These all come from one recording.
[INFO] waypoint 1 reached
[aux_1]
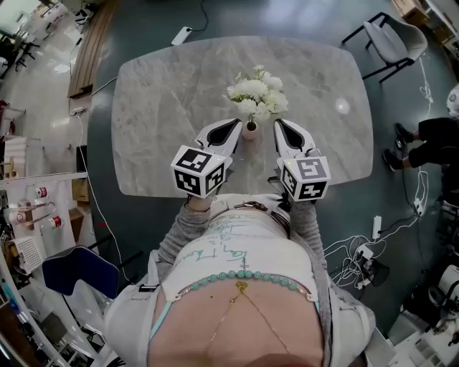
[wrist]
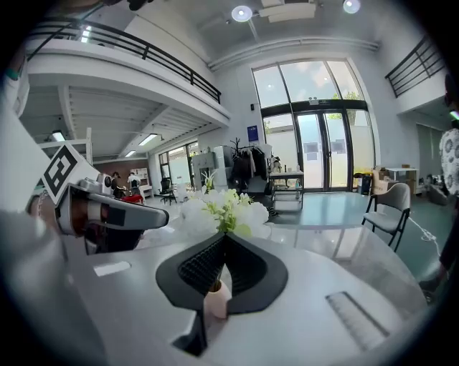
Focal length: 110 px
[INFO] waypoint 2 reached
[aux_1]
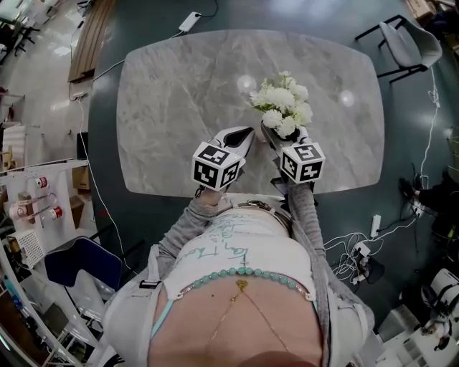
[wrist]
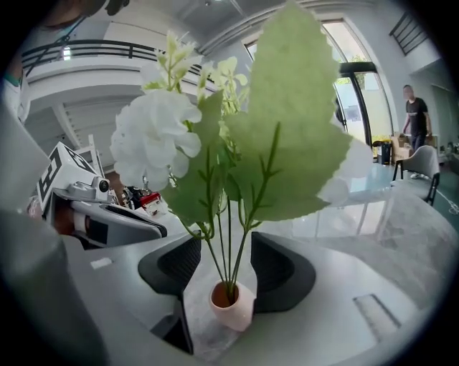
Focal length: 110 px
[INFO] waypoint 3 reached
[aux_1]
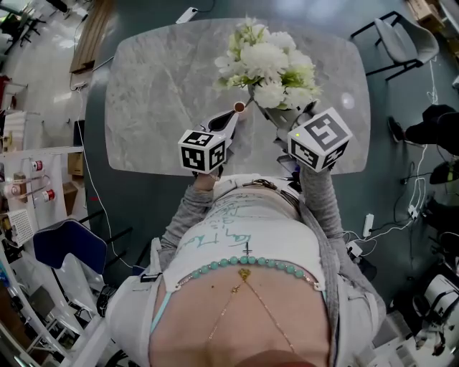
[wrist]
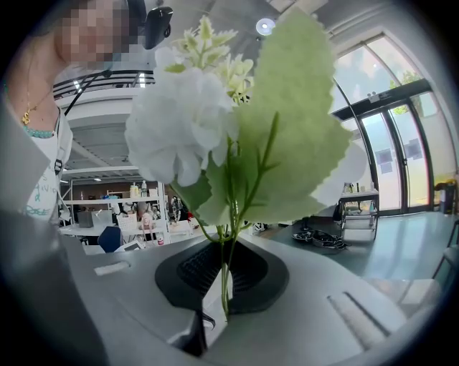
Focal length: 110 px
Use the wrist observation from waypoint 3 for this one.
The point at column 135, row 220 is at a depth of 1.11 meters.
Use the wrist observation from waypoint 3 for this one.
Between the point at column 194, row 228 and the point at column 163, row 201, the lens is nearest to the point at column 163, row 201.
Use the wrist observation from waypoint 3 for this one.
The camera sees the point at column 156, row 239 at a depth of 1.33 meters.
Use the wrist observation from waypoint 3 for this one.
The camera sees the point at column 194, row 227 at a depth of 4.07 meters.
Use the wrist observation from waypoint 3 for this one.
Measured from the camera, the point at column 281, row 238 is 1.96 meters away.
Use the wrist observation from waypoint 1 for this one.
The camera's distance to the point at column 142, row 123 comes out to 2.36 meters.
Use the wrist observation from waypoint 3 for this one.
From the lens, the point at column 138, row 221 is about 1.19 meters away.
